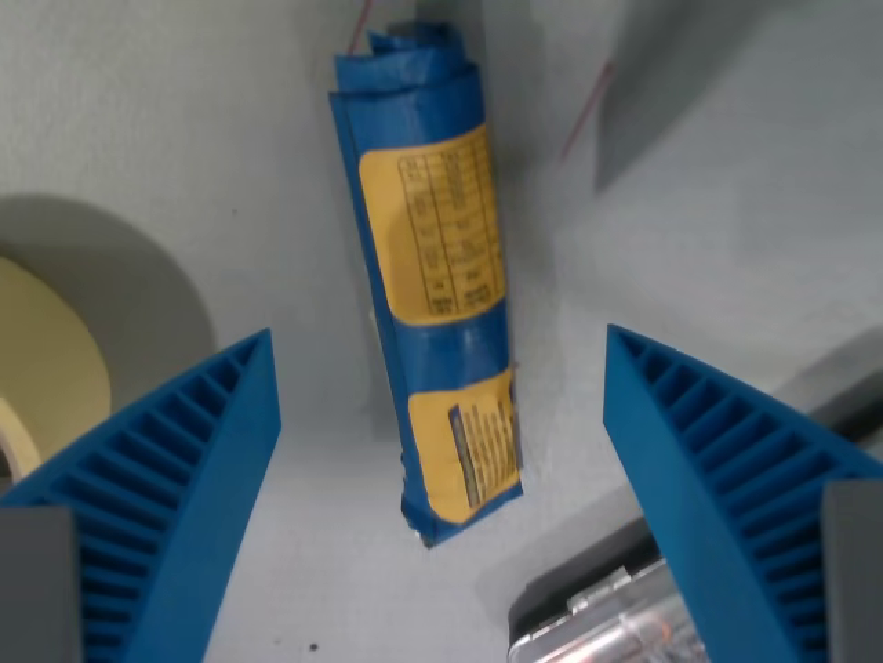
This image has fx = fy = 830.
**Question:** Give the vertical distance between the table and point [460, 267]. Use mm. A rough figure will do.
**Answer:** 30

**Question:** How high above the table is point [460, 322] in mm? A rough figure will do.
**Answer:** 29

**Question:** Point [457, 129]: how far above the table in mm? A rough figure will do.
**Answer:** 29

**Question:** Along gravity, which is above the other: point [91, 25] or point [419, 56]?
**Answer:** point [419, 56]

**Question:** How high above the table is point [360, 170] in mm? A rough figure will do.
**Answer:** 23

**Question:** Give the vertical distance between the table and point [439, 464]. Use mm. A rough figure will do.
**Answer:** 29

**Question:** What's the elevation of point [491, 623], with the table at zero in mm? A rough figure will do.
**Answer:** 0

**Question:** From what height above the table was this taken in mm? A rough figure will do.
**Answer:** 236

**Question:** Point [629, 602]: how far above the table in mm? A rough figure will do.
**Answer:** 16

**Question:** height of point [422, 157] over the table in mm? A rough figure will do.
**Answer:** 30

